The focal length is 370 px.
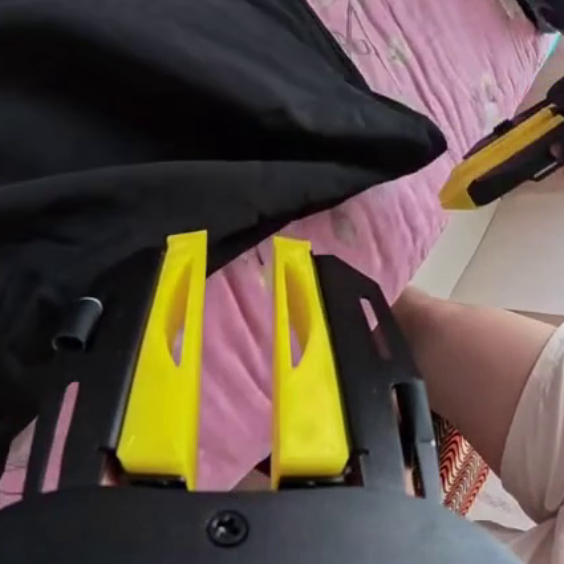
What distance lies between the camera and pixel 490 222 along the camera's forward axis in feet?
4.79

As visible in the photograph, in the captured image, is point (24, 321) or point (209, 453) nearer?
point (24, 321)

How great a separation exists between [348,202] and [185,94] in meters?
0.15

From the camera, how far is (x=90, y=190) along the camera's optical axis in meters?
0.16

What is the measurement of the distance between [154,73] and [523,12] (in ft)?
2.42

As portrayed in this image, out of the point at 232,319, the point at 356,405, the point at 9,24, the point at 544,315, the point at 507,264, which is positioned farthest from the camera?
the point at 507,264

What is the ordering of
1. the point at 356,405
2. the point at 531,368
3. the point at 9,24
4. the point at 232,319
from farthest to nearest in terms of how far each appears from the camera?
the point at 531,368, the point at 232,319, the point at 9,24, the point at 356,405

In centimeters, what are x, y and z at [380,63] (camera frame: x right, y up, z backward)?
(9.2, 19.1, -29.1)

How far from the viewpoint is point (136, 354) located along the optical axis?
0.261ft

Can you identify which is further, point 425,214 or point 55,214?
point 425,214

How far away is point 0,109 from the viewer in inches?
5.40

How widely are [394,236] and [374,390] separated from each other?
0.27m

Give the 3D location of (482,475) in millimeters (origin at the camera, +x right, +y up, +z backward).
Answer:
(314, -305, -503)

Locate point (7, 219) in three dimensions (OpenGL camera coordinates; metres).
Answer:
(-0.129, 0.027, -0.144)

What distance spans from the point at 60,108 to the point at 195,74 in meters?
0.07

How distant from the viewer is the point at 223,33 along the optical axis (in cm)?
19.1

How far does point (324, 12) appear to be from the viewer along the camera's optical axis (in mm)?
253

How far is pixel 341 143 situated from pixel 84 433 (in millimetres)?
225

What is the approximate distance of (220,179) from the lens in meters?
0.20

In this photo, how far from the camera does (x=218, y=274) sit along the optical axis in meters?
0.23

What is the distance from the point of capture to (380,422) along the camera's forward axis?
7.3cm

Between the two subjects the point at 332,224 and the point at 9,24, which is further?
the point at 332,224

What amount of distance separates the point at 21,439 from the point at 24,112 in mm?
178
